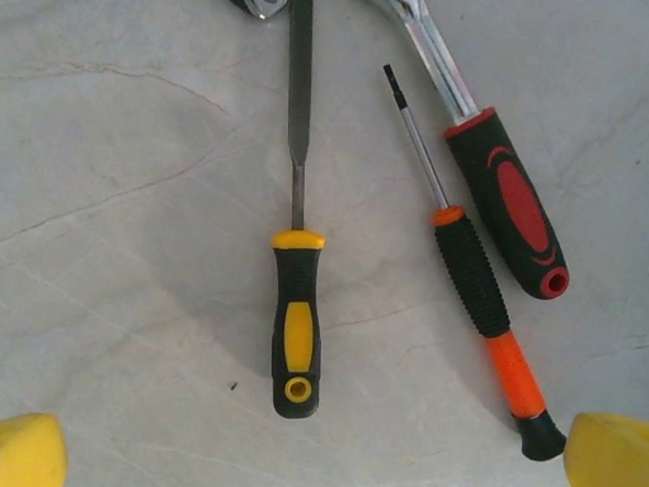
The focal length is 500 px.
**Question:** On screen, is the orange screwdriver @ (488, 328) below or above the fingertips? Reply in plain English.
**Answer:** The orange screwdriver @ (488, 328) appears above the fingertips in the picture.

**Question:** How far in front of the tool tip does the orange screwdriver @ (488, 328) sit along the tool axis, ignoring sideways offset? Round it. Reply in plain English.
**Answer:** 0.07 meters forward.

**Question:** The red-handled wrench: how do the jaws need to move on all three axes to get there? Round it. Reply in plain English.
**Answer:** Looks like 0.06 meters right, 0.02 meters up and 0.08 meters forward.

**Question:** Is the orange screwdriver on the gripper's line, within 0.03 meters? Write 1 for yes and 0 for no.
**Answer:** 0

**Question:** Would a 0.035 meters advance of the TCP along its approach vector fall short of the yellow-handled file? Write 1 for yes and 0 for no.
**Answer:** 1

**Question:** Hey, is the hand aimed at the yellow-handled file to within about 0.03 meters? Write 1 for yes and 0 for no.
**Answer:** 1

